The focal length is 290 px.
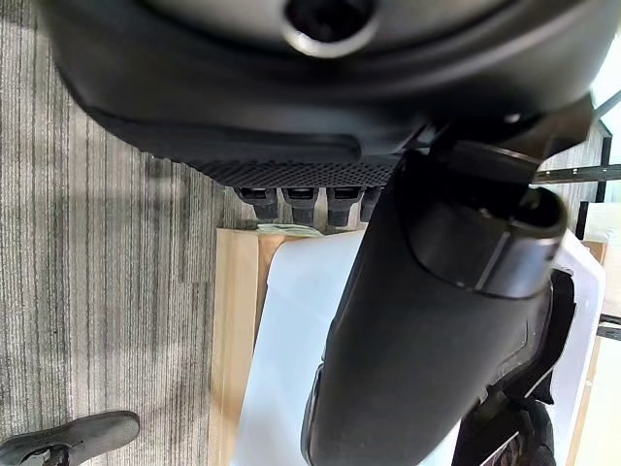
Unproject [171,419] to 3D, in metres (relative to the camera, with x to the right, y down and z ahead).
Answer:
(-0.289, 0.327, 0.559)

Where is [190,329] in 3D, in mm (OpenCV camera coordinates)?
(-254, 159, 561)

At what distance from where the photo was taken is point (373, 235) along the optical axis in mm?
74

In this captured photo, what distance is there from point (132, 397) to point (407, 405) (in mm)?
607

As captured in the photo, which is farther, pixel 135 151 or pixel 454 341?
pixel 135 151

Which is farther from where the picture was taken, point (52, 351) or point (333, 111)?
point (52, 351)

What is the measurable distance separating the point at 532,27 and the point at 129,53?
5.6cm

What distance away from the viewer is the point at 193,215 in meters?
0.54

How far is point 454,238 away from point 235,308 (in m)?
0.47

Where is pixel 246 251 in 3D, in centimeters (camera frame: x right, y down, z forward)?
(-12.2, 1.0, 46.0)

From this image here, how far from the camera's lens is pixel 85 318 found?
0.47 m

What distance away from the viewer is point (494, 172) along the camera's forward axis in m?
0.06

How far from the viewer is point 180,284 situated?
54.4 cm

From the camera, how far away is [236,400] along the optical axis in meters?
0.48

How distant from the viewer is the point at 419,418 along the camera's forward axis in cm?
8.4

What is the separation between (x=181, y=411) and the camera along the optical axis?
1.863 ft

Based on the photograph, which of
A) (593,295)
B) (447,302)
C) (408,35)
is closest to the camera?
(408,35)

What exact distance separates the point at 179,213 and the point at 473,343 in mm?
554

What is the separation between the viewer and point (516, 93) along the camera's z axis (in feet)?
0.15

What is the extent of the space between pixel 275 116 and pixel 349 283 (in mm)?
50

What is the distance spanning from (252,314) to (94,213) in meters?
0.30

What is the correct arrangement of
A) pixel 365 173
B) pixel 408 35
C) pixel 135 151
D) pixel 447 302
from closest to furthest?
pixel 408 35, pixel 447 302, pixel 365 173, pixel 135 151

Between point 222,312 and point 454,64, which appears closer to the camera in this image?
point 454,64
